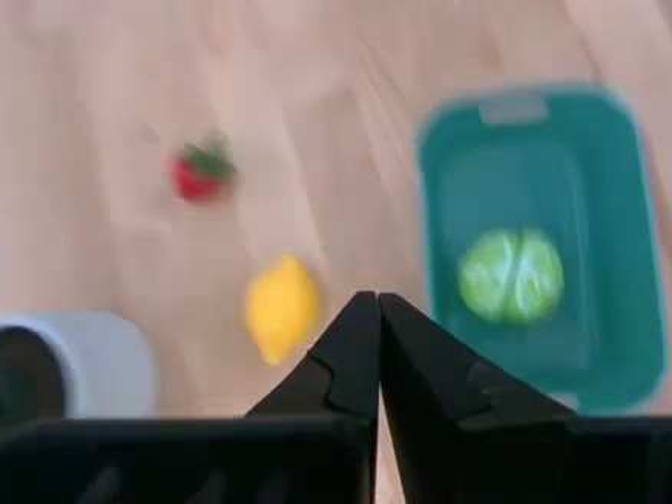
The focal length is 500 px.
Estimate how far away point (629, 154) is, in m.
0.25
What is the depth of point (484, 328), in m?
0.29
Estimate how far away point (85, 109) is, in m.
0.37
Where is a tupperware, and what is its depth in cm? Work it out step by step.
Pixel: (600, 182)
Edges: (427, 261), (655, 243)
Size in pixels = sqrt((655 - 427)^2 + (261 - 243)^2) = 229 px
True size ≈ 11.6 cm
Distance = focal length * true size / size in pixels = 500 * 11.6 / 229 = 25.3 cm
